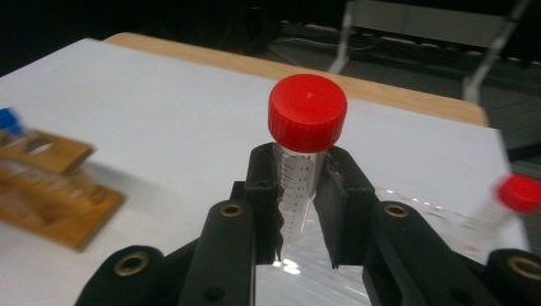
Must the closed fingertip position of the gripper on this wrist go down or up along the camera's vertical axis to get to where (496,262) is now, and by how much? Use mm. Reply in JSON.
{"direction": "down", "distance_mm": 16}

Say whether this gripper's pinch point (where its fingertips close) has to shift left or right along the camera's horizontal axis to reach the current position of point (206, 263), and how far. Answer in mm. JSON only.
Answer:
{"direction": "left", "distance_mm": 21}

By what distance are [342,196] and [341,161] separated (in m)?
0.017

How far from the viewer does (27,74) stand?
50.4cm

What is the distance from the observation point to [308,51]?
1913 millimetres

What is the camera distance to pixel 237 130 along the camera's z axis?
39.1 cm

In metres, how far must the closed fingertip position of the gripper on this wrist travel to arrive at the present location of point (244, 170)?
0.230

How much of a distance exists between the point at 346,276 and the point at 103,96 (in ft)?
1.471

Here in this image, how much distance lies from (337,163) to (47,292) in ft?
0.947

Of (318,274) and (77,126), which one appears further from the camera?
(77,126)

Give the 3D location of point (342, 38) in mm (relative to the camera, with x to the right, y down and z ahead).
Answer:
(432, -679, 1651)

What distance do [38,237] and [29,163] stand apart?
90 mm

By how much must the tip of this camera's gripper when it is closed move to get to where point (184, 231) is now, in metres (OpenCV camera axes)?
(-0.096, 0.074, 0.169)

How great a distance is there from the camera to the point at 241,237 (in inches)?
2.42

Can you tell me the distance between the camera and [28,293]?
0.239 meters

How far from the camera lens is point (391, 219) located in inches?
2.66

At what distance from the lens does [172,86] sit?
1.556 feet

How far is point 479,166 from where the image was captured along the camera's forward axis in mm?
340

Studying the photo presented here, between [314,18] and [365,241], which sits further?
[314,18]

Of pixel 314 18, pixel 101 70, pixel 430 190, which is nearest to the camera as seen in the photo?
pixel 430 190

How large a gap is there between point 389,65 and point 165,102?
5.504ft

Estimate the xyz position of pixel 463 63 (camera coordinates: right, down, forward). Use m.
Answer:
(1.243, -0.576, 1.768)

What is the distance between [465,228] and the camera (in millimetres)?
199

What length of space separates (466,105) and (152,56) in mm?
584

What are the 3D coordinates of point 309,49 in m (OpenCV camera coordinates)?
(0.274, -0.723, 1.934)

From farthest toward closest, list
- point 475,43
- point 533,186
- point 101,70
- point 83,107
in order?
1. point 475,43
2. point 101,70
3. point 83,107
4. point 533,186

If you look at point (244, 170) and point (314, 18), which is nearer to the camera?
point (244, 170)
